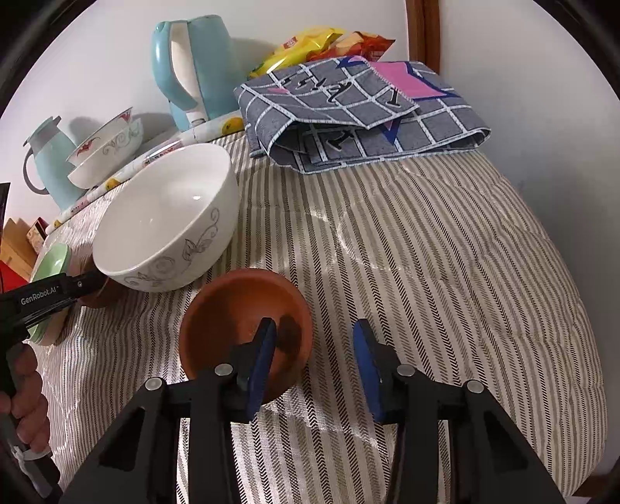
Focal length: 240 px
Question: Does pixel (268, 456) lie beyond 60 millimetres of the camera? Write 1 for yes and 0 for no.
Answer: 1

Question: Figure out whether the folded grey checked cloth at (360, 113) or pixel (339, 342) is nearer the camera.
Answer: pixel (339, 342)

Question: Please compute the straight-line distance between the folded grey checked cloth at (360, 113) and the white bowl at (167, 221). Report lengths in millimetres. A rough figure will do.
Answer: 215 millimetres

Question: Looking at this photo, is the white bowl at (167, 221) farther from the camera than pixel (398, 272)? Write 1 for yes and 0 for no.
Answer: 1

